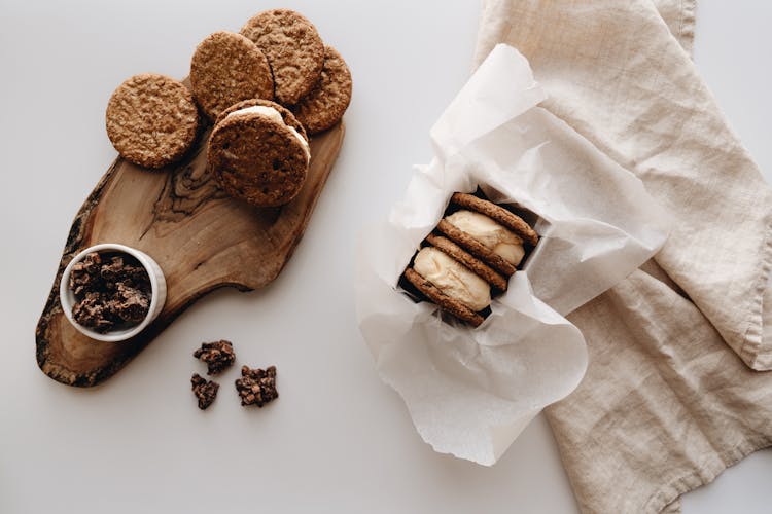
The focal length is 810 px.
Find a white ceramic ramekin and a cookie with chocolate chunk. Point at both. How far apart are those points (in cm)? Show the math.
White ceramic ramekin: pixel (153, 292), depth ≈ 55.8 cm
Cookie with chocolate chunk: pixel (259, 154), depth ≈ 55.1 cm
Difference across the image ≈ 12.0 cm
Depth difference = 55.8 − 55.1 = 0.7 cm
Straight-line distance = √(difference across the image² + depth difference²) = √(12.0² + 0.7²) = 12.0 cm
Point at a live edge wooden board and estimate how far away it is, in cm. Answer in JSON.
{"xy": [177, 247], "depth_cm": 59.0}
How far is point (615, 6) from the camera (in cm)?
57.5
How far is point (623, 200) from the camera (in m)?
0.560
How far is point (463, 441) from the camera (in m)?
0.544
